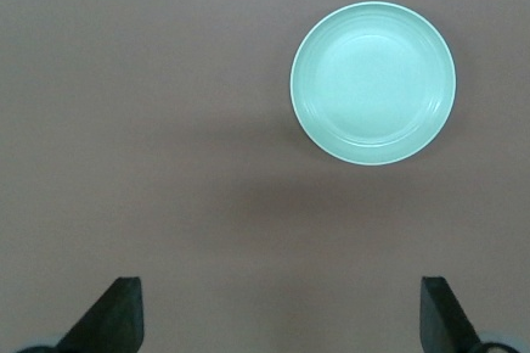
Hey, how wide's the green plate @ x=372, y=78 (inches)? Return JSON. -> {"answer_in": 7.7}
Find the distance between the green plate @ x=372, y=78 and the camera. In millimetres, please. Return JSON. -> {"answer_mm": 583}
